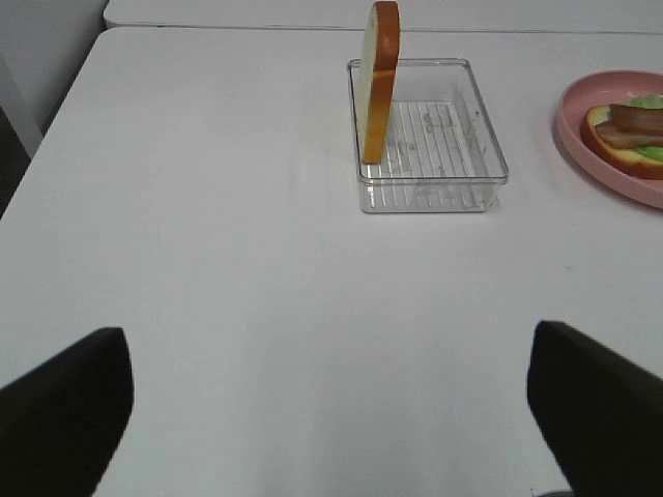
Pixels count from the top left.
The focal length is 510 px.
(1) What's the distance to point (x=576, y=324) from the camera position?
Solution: ~40.6 centimeters
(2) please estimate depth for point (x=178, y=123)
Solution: ~56.1 centimeters
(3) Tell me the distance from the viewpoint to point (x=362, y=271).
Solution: ~43.5 centimeters
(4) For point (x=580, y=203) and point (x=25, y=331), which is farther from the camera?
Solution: Point (x=580, y=203)
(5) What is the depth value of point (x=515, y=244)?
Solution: ~45.8 centimeters
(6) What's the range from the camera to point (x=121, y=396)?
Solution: ~11.5 centimeters
